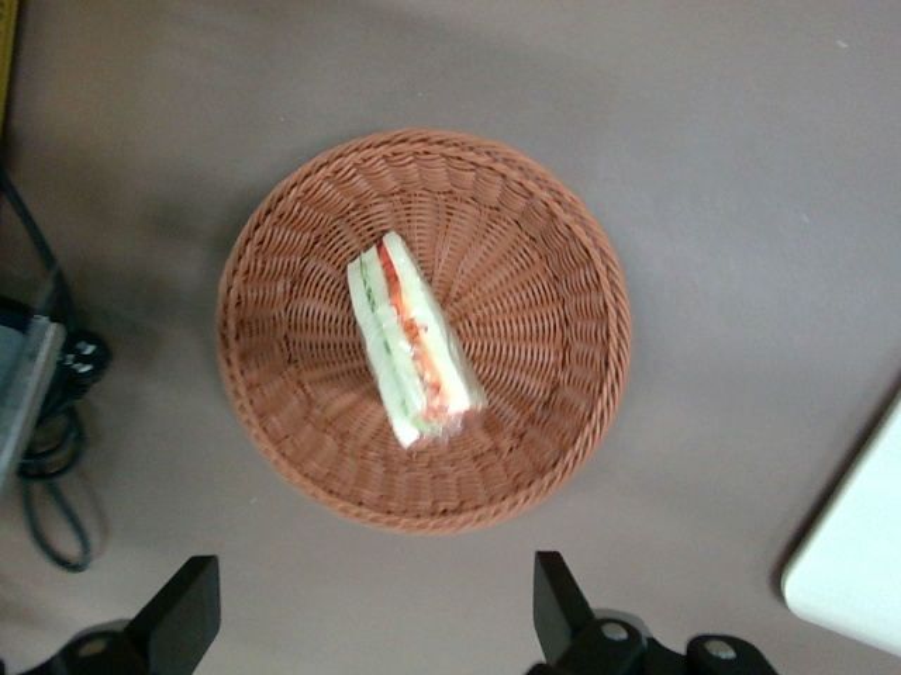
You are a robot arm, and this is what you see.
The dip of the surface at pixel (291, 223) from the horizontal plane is 64 deg.
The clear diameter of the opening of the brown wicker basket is 27.6 centimeters.
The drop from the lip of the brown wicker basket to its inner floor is 4.0 centimeters.
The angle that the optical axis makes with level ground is 77 deg.
